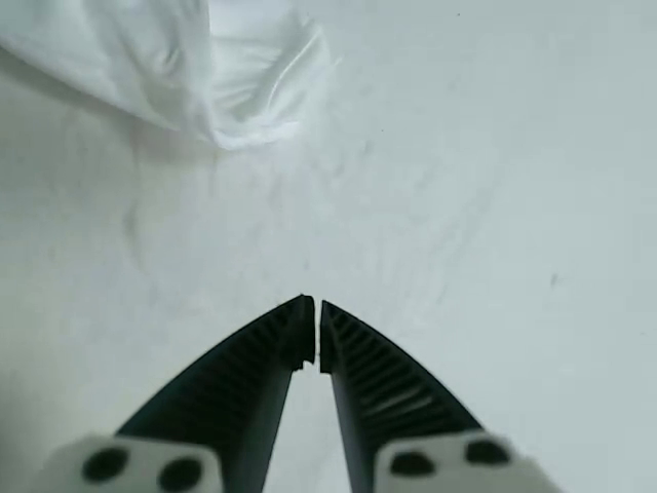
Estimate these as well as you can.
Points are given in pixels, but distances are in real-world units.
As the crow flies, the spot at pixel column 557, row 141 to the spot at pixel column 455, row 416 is 27.0 cm.
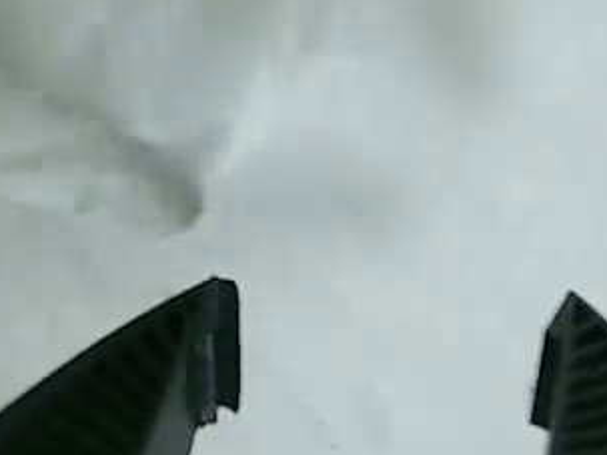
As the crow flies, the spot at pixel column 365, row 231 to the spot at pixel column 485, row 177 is 2.3 cm.
